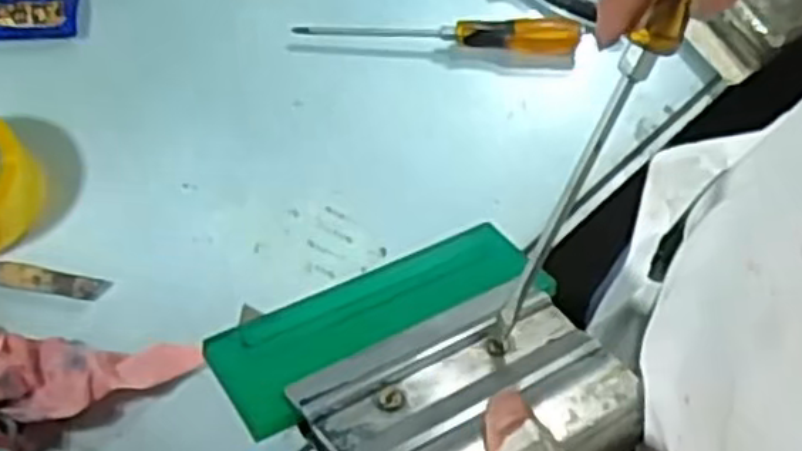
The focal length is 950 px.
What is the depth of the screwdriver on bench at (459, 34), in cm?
80.8
